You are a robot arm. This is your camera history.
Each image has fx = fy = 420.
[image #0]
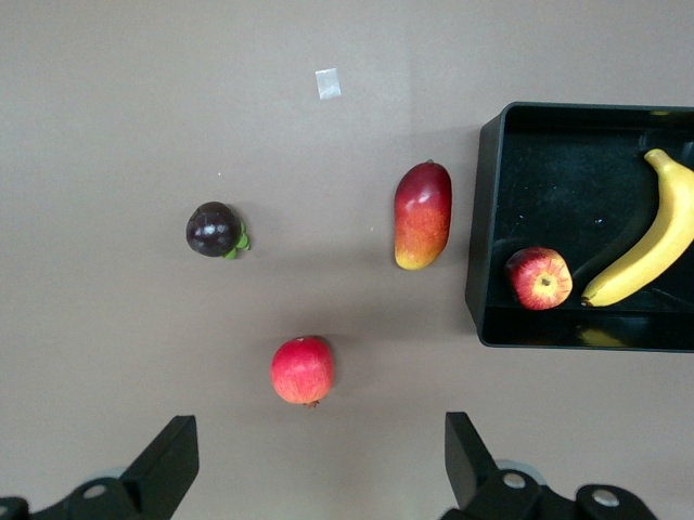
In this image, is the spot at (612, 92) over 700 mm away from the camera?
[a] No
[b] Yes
[a]
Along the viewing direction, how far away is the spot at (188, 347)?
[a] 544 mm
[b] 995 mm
[a]
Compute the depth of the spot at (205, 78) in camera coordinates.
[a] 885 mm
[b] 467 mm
[b]
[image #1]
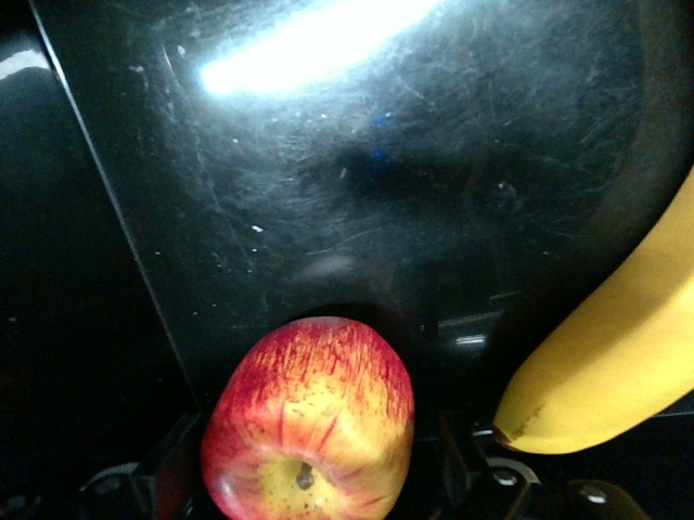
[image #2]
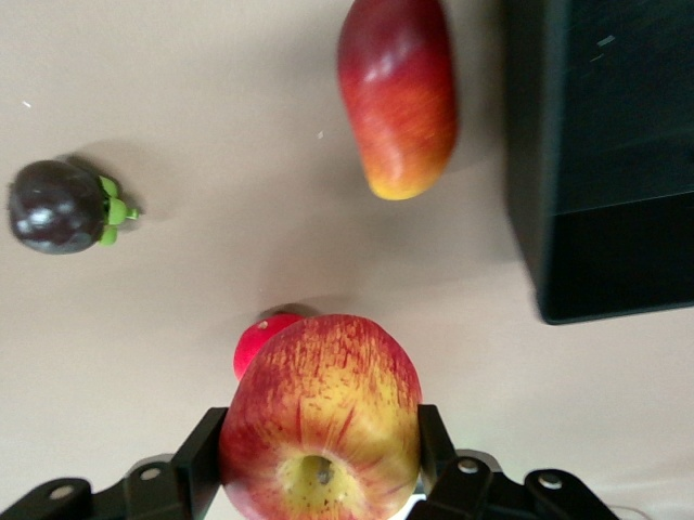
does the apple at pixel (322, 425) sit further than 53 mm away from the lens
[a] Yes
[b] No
[a]
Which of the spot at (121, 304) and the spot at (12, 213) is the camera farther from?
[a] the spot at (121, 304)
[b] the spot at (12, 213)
[a]
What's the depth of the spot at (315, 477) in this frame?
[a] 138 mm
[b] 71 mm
[a]
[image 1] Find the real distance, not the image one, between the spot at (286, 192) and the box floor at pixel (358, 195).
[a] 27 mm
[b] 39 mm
[a]
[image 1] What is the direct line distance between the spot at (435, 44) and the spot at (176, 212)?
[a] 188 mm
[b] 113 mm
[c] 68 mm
[b]
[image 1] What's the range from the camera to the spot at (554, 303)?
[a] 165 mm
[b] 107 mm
[a]
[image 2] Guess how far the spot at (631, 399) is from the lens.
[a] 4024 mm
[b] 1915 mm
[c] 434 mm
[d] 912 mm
[c]
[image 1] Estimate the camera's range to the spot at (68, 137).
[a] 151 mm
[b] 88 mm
[a]
